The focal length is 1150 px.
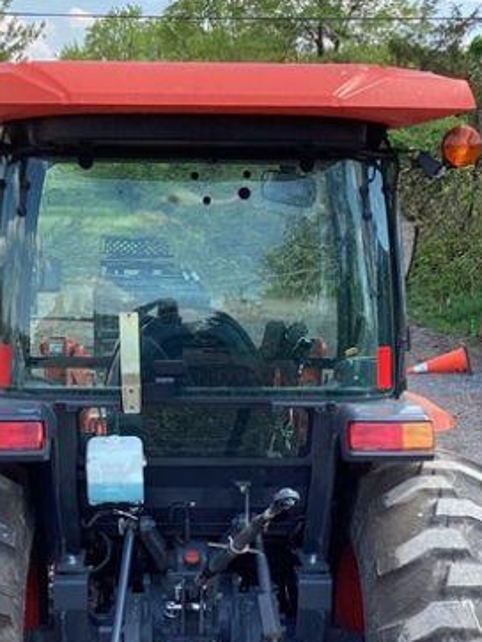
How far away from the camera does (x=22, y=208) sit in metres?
3.27

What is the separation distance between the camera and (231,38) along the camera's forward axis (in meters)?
28.4

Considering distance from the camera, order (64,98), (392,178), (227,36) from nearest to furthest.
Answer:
(64,98)
(392,178)
(227,36)

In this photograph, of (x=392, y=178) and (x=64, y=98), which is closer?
(x=64, y=98)

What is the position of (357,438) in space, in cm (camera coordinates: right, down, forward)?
(32, 32, 315)

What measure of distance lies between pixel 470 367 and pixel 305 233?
10.3 metres

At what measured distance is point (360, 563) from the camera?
3.18 metres

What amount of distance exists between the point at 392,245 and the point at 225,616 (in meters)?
1.19

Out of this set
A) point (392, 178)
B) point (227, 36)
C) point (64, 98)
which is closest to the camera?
point (64, 98)

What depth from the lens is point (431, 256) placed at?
717 inches

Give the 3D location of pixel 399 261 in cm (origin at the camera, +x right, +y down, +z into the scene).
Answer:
(47, -17, 344)

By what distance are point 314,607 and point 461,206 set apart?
15.0 metres

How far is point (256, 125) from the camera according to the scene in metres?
3.23

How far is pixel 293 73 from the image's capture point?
9.94 ft

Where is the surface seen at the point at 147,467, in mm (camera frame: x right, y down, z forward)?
(-271, 426, 3328)

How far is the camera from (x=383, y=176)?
3.41m

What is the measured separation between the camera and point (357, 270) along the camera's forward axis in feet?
11.2

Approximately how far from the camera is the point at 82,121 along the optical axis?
3.18 m

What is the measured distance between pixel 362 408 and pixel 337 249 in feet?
1.60

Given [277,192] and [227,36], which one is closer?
[277,192]

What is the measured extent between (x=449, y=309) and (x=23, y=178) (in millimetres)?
13965

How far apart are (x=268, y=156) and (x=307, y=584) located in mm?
1222
